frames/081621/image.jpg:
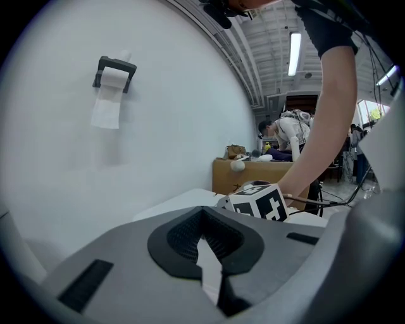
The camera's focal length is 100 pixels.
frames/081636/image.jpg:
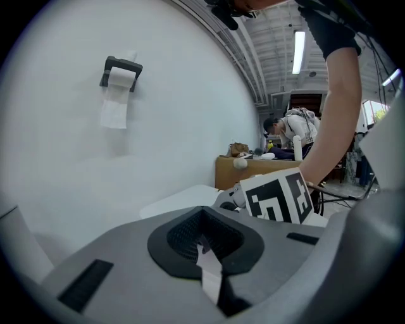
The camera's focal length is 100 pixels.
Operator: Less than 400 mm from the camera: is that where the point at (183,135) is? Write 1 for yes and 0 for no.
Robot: 0
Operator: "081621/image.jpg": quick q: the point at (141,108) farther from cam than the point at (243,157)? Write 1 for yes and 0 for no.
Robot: 0
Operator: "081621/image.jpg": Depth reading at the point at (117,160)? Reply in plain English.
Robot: Roughly 332 mm.
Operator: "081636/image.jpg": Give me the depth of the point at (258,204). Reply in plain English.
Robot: Approximately 97 mm.
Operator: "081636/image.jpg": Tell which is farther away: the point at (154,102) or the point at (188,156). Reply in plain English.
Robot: The point at (188,156) sits farther back.
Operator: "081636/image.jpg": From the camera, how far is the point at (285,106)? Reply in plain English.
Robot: About 3017 mm.
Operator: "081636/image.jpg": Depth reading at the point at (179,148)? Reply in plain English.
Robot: Close to 598 mm.
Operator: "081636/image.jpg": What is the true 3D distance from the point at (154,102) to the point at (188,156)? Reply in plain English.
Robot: I get 400 mm.
